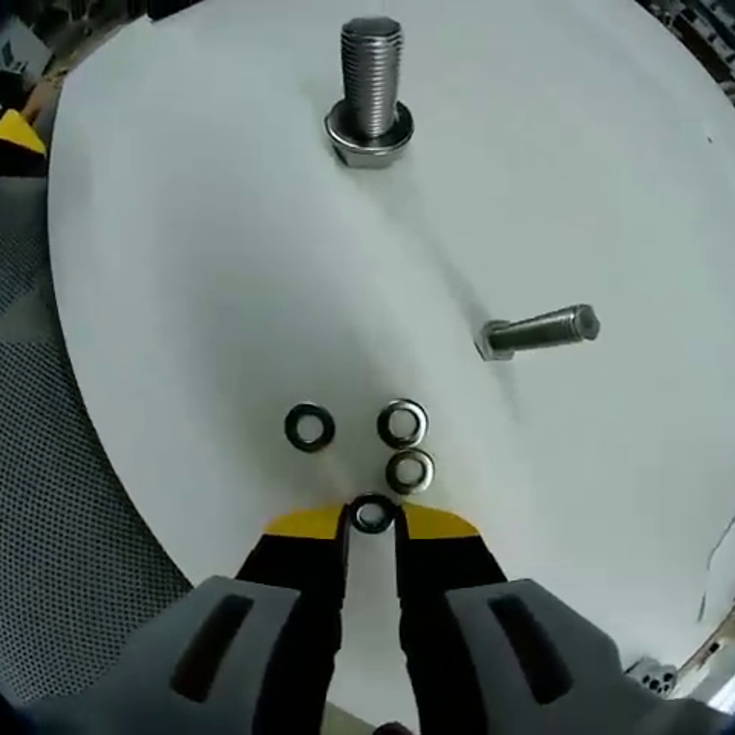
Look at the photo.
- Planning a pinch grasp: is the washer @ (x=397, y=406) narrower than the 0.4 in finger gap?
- No
